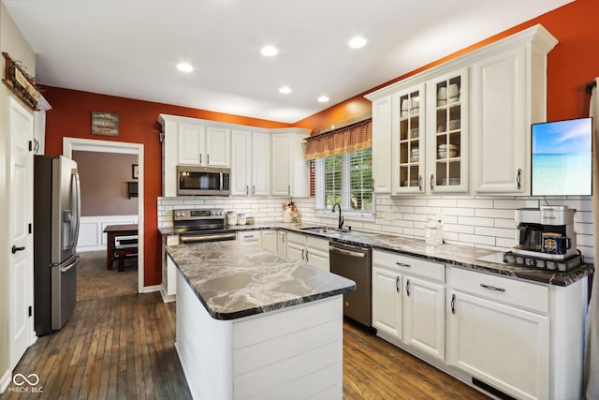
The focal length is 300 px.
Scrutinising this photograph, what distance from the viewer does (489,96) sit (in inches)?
88.7

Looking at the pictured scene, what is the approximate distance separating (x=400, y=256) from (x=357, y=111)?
218 cm

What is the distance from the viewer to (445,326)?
2250mm

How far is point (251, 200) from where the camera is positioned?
5082mm

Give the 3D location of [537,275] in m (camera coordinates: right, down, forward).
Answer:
(1.38, 0.44, 1.73)

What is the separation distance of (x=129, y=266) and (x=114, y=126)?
121 inches

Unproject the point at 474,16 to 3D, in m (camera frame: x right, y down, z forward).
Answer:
(1.33, -1.39, 2.27)

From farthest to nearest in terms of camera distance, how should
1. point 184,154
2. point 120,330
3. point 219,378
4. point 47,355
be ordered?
point 184,154 → point 120,330 → point 47,355 → point 219,378

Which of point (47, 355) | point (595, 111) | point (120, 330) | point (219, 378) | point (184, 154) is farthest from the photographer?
point (184, 154)

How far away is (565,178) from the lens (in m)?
1.89

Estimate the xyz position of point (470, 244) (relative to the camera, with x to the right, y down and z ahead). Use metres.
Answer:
(1.53, 0.40, 2.68)

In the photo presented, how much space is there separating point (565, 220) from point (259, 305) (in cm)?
192

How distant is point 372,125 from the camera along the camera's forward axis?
130 inches

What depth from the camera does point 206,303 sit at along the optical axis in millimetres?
1307

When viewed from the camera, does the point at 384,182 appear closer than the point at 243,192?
Yes

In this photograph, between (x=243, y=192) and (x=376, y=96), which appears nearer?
(x=376, y=96)

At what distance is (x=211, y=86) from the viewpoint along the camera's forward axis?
12.2ft

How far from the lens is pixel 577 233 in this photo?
6.74ft

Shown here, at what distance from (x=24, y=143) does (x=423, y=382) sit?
3792 millimetres

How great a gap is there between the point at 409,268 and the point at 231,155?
3.12 meters

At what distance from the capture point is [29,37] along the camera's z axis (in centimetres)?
258

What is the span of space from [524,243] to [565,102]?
1.04 metres
